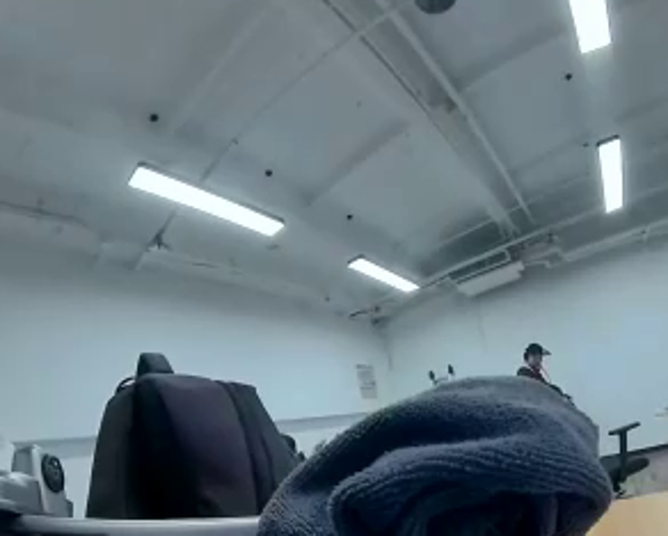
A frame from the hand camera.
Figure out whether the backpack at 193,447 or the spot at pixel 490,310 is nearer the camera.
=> The backpack at 193,447
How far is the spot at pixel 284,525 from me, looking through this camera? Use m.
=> 0.08m
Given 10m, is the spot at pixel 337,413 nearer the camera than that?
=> Yes
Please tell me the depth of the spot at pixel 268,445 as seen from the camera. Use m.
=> 0.34m
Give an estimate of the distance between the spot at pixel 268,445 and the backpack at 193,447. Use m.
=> 0.08m
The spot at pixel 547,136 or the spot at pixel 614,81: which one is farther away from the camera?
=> The spot at pixel 547,136
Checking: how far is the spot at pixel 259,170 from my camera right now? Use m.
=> 3.28m
